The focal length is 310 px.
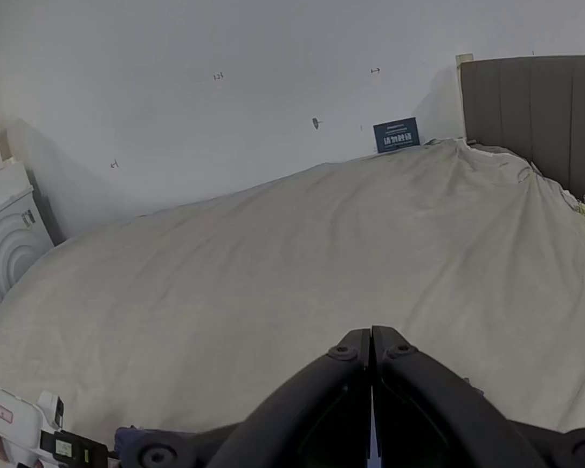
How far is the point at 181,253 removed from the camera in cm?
81.7

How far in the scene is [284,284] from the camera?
1.840ft

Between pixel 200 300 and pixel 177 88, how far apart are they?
0.94 meters

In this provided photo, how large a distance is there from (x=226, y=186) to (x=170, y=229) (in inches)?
14.58

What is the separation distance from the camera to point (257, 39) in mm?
1024

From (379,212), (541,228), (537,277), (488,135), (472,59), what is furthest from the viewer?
(472,59)

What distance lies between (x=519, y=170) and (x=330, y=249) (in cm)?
47.9

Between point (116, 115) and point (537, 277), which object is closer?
point (537, 277)

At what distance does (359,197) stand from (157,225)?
2.535 feet

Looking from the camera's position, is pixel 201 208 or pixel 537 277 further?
pixel 201 208

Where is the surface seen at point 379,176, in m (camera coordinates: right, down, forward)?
(0.261, -0.175, 0.888)

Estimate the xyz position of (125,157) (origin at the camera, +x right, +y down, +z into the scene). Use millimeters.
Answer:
(-798, -323, 1304)

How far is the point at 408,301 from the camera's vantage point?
0.42 m

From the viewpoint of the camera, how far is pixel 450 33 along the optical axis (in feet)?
2.97

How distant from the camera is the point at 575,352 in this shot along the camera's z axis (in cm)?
22.7

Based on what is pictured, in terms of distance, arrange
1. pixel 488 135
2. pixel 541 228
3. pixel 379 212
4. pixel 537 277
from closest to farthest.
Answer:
pixel 537 277 → pixel 541 228 → pixel 379 212 → pixel 488 135

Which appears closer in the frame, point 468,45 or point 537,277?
point 537,277

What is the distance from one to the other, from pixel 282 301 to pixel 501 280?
35.2 cm

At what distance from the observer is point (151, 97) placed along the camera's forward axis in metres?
1.17

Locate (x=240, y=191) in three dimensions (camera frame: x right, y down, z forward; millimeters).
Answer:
(-208, -160, 1197)

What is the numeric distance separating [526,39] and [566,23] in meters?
0.28

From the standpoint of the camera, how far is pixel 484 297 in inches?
14.14

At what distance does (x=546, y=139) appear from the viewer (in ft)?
1.59
